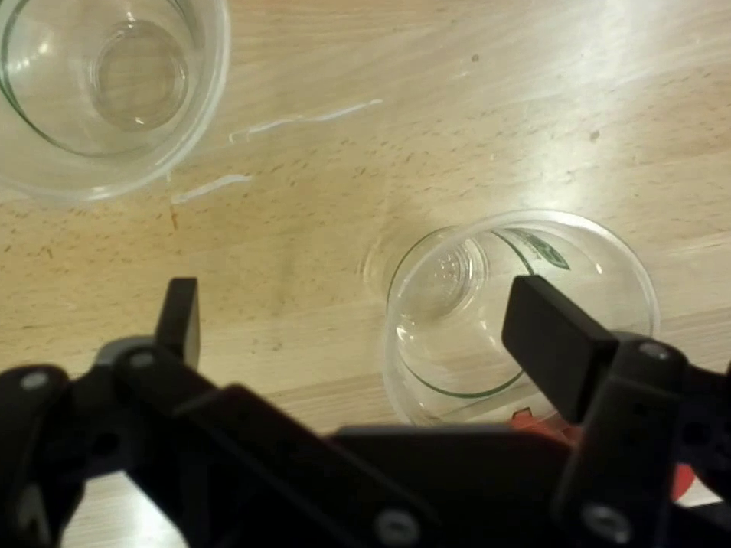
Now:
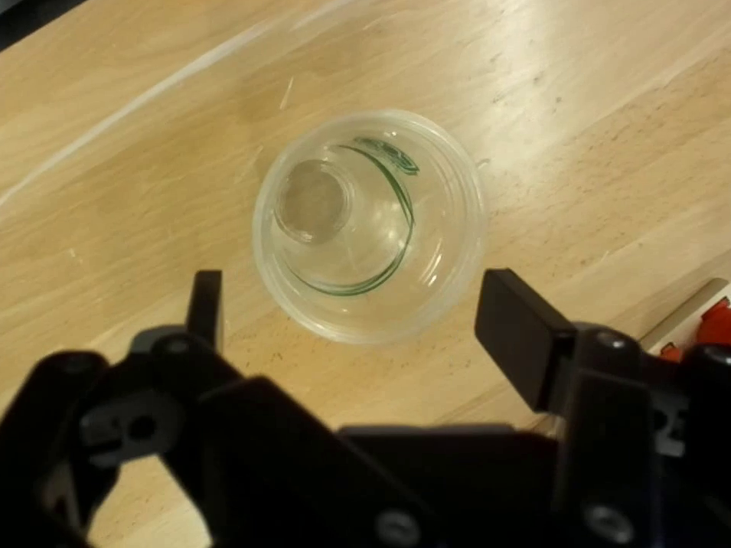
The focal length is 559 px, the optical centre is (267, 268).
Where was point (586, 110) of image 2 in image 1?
[506, 83]
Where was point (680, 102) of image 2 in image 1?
[625, 115]
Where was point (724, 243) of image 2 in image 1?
[633, 314]
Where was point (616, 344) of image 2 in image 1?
on the gripper
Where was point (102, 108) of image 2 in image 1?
out of view
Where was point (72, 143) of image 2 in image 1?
out of view
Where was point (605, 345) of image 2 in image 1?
on the gripper
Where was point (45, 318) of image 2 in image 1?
out of view
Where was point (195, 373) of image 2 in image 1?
on the gripper
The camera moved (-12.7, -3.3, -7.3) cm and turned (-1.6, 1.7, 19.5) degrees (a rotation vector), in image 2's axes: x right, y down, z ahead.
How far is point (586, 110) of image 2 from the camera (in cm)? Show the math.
Match in image 1: (506, 83)
Lens distortion: small
Without the rotation = (506, 83) rotated by (1.6, -1.7, -19.5) degrees = (412, 1)
Disparity in x = 412 - 586 = -174 px
Pixels from centre = 412 - 267 = 145 px
Depth = (focal length * move right - pixels from centre * move ahead) / disparity = (559 * (-12.7) - 145 * (-7.3)) / (-174) = (-7099.3 - (-1058.5)) / (-174) = -6040.8 / (-174) = 34.7 cm
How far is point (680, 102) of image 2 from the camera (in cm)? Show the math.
Match in image 1: (625, 115)
Lens distortion: small
Without the rotation = (625, 115) rotated by (1.6, -1.7, -19.5) degrees = (533, -7)
Disparity in x = 533 - 680 = -147 px
Pixels from centre = 533 - 267 = 266 px
Depth = (focal length * move right - pixels from centre * move ahead) / disparity = (559 * (-12.7) - 266 * (-7.3)) / (-147) = (-7099.3 - (-1941.8)) / (-147) = -5157.5 / (-147) = 35.1 cm
